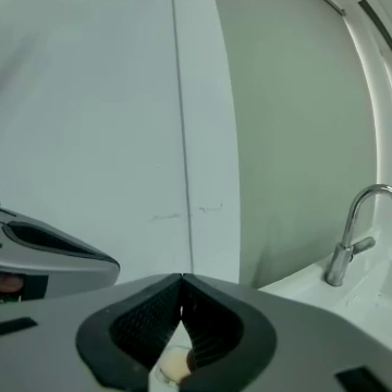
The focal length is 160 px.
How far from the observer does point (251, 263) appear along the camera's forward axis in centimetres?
56.8

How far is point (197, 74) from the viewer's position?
23.1 centimetres

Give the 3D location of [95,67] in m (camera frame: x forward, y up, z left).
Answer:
(0.187, 0.197, 0.150)

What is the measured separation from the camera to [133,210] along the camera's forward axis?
0.231m

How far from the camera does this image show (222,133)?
254 mm

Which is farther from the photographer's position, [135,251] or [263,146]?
[263,146]

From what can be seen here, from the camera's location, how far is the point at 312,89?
57.3 cm

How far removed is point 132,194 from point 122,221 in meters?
0.043

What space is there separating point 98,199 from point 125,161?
0.068m

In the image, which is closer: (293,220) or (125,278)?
(125,278)

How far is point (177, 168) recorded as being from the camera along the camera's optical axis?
243 mm

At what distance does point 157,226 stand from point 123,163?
106 mm

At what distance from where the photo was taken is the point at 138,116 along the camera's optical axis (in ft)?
0.713

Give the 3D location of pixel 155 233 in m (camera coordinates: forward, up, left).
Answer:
(0.243, -0.058, 0.062)

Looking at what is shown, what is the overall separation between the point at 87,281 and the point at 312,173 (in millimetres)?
776

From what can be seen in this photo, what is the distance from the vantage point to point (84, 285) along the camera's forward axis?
87mm

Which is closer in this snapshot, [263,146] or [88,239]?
[88,239]

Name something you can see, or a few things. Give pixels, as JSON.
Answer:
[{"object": "soap", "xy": [172, 364]}]
